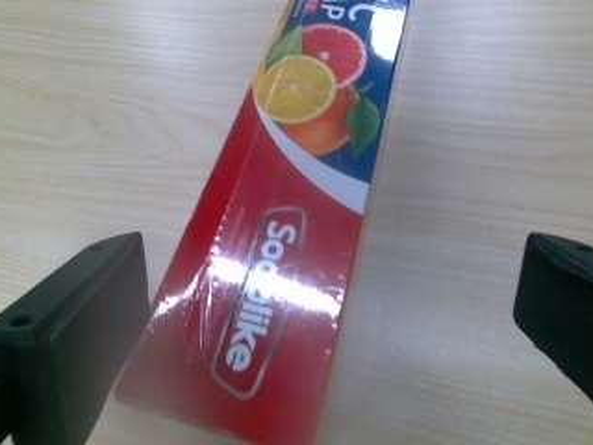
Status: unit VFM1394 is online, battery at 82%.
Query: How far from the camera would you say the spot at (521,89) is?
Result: 8.0 inches
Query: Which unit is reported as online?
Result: VFM1394
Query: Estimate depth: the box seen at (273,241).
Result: 4.5 inches
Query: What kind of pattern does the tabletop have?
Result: A pale wood grain
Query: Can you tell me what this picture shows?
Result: A long, glossy red and blue box with citrus fruit artwork lies on a light wood-grain surface between two dark gripper fingers.
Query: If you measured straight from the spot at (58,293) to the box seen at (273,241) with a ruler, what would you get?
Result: 2.3 inches
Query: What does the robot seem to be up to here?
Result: The gripper seems to be lined up over a packaged item on the table, perhaps to pick it up.
